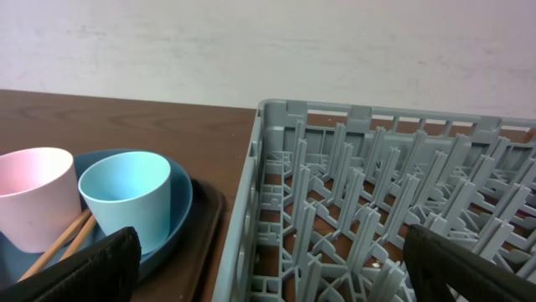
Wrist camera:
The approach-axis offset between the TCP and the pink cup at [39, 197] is 117 mm.
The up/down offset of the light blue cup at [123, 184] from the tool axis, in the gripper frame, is 76 mm down.
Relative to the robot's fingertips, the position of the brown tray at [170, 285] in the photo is lower.
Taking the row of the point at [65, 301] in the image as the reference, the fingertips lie above it.
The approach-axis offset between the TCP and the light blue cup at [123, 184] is 166 mm.
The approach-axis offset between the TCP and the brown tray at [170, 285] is 100 mm.
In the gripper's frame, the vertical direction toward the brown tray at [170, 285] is down.
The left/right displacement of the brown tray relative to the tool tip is 87 mm to the left.
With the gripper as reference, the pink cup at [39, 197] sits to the left.
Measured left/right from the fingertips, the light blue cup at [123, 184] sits 147 mm to the left.
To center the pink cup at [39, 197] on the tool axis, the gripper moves 191 mm to the left and 60 mm down.
